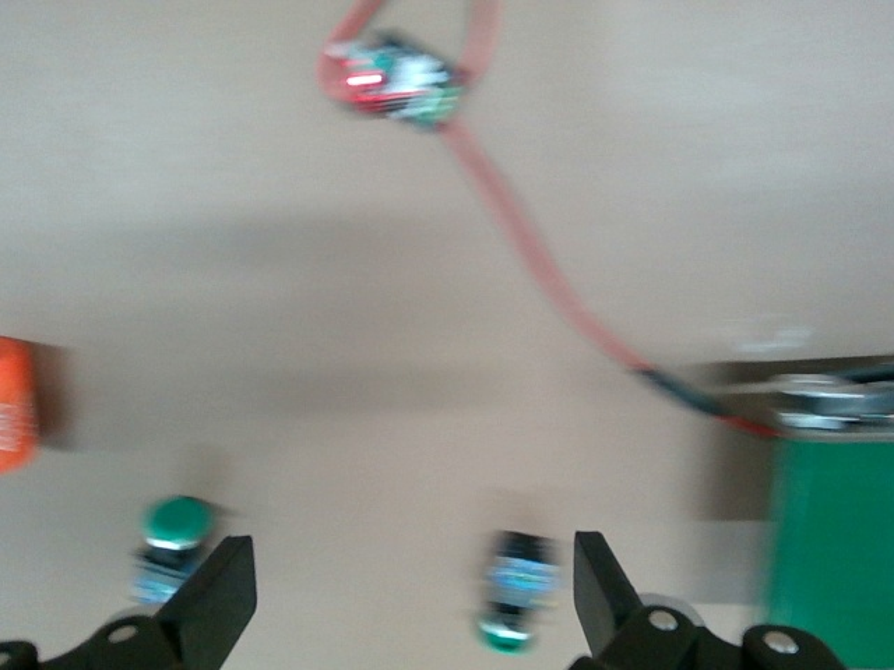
Prompt: Work out how far left or right the green cap seen at <178, 522> is from the claw. Roughly is fine.
Response: 7 in to the left

Prompt: Find the left/right offset of the orange cylinder seen at <17, 376> relative to the tips of the gripper. Roughly is fine.
Response: 11 in to the left

Prompt: What's the remaining forward stroke to the orange cylinder seen at <17, 376>? Roughly is fine.
Response: 7 in

